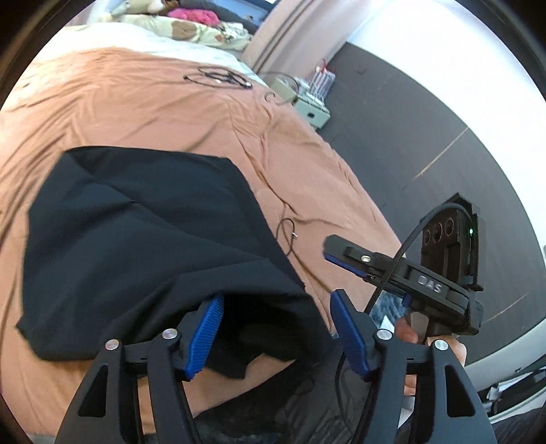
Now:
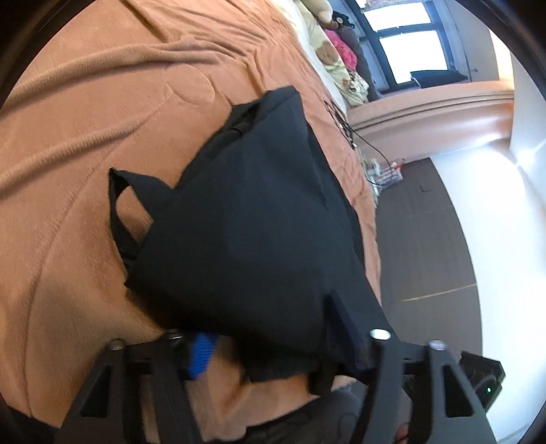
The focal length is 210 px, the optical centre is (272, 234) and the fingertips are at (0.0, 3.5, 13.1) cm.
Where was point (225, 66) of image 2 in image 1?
[42, 174]
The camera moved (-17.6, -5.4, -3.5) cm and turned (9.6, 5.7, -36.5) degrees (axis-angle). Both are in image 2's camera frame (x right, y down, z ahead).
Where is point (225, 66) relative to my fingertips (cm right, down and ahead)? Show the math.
In image 1: (42, 174)
Lens distortion: too large to triangulate
Depth ≈ 17.8 cm
Right of the camera ≈ -5.5 cm
Down from the camera ≈ -19.2 cm
Offset = (right, down, depth) - fingertips = (-5.5, -19.2, 17.8) - (0.0, 3.5, 13.1) = (-5.5, -22.7, 4.7) cm
Between the fingers? no
